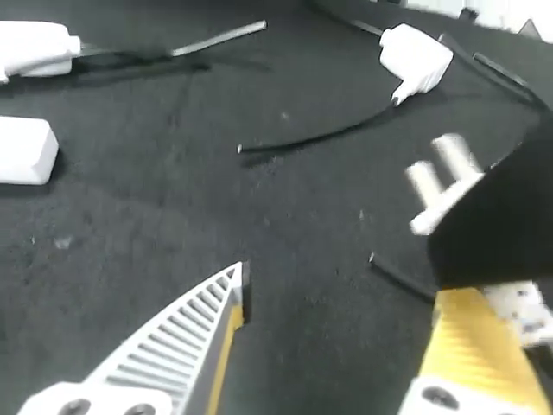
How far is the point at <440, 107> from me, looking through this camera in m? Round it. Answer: Approximately 0.30 m.
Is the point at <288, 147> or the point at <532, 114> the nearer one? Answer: The point at <288, 147>, by the look of it.
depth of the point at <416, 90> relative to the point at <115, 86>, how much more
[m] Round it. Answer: By about 0.04 m.
